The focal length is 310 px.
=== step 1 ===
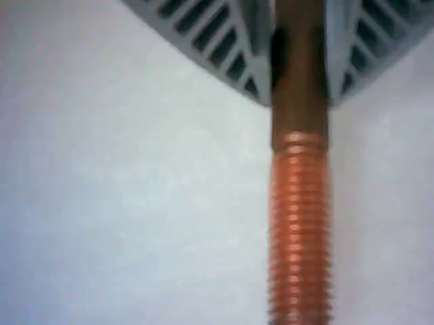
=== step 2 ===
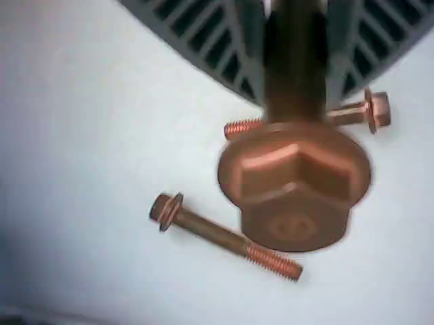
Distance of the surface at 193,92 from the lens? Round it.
0.30 meters

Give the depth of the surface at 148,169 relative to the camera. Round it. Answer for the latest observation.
0.29 meters

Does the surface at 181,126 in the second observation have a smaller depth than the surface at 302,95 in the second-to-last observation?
No

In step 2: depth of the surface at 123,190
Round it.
0.29 meters

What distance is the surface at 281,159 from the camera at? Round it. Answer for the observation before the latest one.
0.09 meters

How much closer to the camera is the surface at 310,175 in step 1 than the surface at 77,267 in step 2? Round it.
0.19 meters

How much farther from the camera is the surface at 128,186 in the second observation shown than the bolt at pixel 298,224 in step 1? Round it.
0.20 meters

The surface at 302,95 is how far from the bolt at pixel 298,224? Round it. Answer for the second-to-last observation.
0.04 meters

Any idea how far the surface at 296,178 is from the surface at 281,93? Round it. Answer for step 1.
0.03 meters

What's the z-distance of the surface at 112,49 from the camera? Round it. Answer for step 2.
0.29 meters

